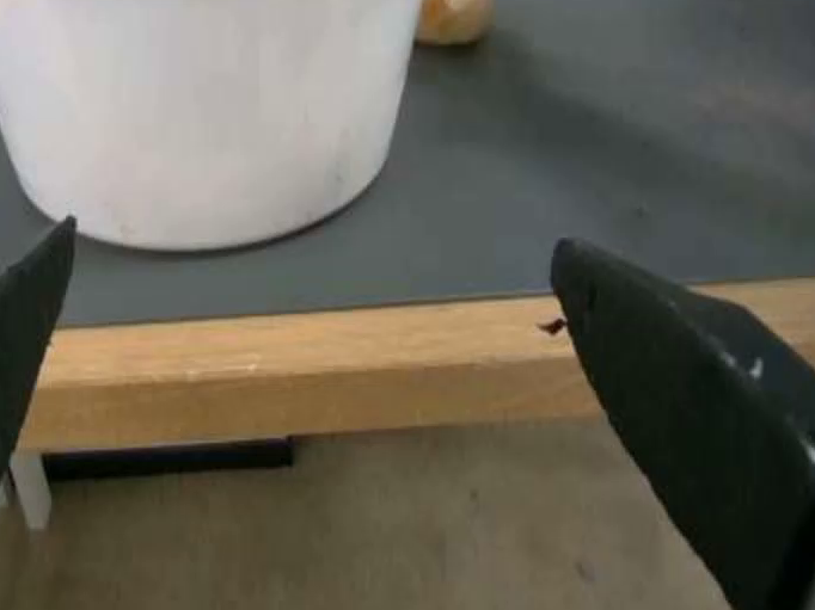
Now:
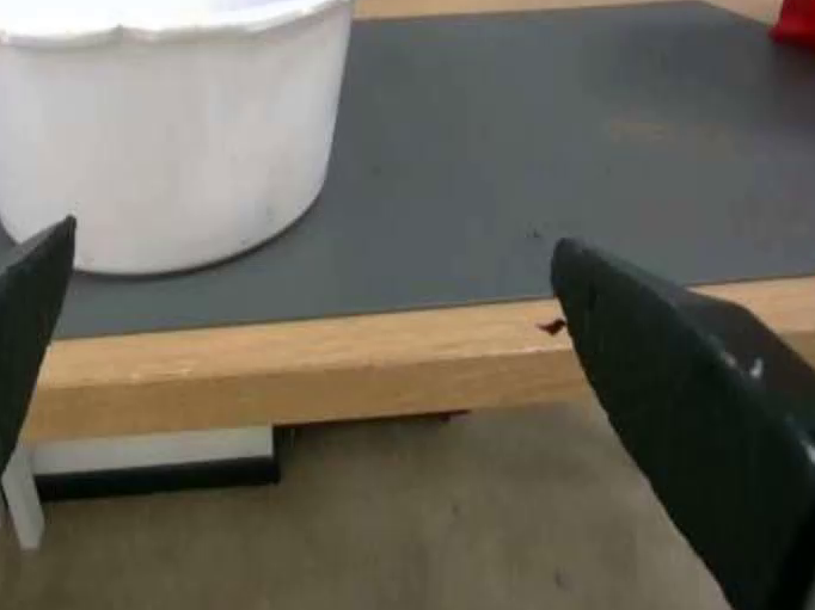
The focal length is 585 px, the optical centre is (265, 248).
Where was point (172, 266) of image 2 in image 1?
[226, 242]
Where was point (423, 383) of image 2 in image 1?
[529, 384]
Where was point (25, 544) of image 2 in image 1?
[32, 525]
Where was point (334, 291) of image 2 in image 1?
[416, 274]
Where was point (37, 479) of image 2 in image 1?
[44, 458]
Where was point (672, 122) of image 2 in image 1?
[769, 89]
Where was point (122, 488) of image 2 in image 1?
[131, 469]
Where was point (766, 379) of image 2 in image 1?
on the gripper
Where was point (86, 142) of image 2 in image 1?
[133, 91]
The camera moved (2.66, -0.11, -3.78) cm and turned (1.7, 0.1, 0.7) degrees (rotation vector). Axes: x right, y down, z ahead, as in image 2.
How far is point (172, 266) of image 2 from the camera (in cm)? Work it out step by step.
Match in image 1: (226, 242)
Lens distortion: small
With the camera's turn undone = (226, 242) rotated by (-1.7, -0.1, -0.7) degrees = (225, 260)
Parallax in x = 225 − 172 = 53 px
Pixels from centre = 225 − 265 = -40 px
Depth = (focal length × move right − pixels from centre × move ahead) / parallax = (585 × 2.66 − (-40) × (-3.78)) / 53 = (1556.1 − 151.2) / 53 = 1404.9 / 53 = 26.5 cm
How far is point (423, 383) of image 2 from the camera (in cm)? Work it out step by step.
Match in image 1: (529, 384)
Lens distortion: small, but non-square pixels can throw off triangulation
Estimated depth ≈ 23.6 cm
